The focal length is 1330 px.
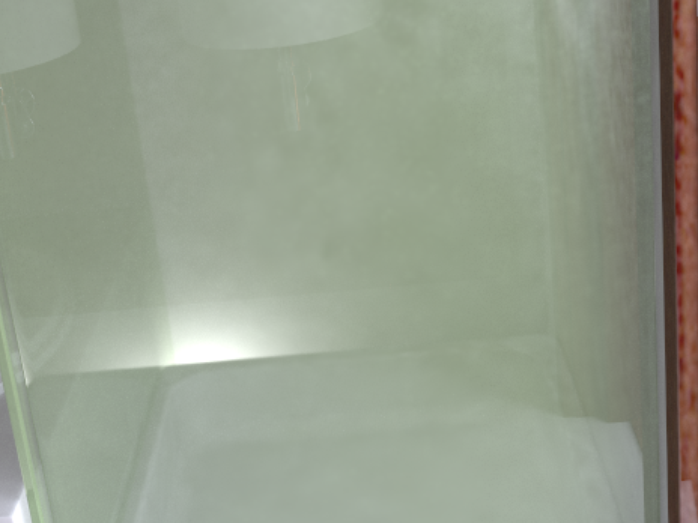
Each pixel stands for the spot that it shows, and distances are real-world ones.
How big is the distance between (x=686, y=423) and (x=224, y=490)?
1.78 feet

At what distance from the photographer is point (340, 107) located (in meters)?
1.43

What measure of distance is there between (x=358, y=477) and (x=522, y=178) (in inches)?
16.4

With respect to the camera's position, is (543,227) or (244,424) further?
(244,424)

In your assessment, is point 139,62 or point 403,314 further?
point 403,314

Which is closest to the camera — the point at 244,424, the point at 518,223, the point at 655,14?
the point at 655,14

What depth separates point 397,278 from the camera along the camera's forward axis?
4.93 ft

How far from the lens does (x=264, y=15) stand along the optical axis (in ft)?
4.55

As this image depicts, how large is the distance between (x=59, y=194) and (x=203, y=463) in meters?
0.37

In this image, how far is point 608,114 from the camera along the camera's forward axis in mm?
1431

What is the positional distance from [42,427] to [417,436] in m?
0.44

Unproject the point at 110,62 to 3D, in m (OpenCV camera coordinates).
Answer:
(-0.25, -0.21, 1.40)

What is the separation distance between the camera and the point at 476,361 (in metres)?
1.55

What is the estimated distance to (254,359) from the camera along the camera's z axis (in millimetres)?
1544

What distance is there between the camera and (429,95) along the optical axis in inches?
56.0

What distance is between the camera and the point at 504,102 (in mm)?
1425

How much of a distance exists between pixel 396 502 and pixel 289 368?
0.72 ft

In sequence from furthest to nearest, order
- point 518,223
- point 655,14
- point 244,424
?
1. point 244,424
2. point 518,223
3. point 655,14

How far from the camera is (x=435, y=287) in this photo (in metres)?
1.51

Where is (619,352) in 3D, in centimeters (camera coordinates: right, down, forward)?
(31, 10, 154)

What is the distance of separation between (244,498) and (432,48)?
23.3 inches

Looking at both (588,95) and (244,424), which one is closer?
(588,95)

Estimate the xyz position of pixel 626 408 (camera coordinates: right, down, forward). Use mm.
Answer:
(318, 168, 1568)
